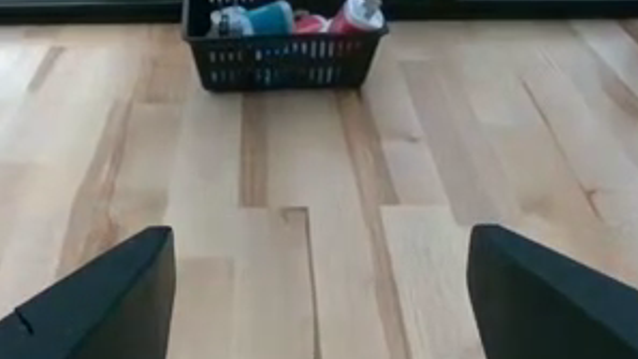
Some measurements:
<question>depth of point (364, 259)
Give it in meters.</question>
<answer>0.396 m.</answer>
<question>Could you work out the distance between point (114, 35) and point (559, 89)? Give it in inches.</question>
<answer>About 15.2 in, straight-line.</answer>
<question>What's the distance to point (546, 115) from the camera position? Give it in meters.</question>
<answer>Roughly 0.527 m.</answer>
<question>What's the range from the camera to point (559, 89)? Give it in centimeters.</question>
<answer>The depth is 56.2 cm.</answer>
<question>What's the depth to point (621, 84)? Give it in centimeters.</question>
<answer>56.8 cm, roughly.</answer>
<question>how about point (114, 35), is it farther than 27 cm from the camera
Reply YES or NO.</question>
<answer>YES.</answer>
